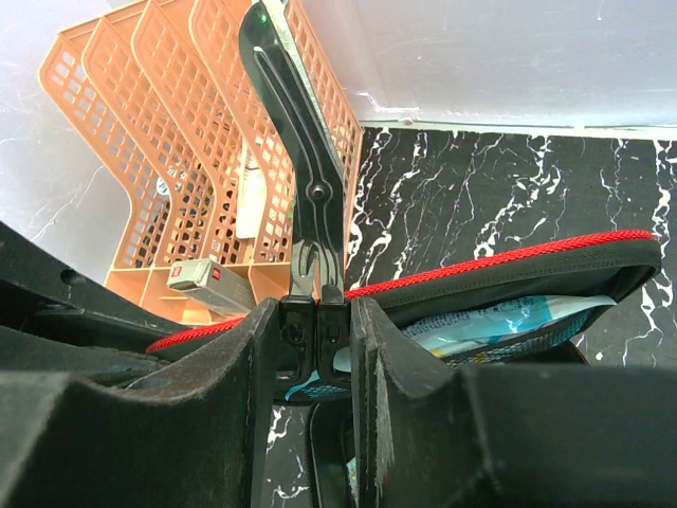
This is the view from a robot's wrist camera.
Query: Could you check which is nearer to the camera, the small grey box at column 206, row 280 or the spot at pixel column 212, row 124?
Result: The small grey box at column 206, row 280
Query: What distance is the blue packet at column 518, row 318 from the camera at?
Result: ~15.1 cm
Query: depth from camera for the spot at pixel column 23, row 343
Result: ~16.1 cm
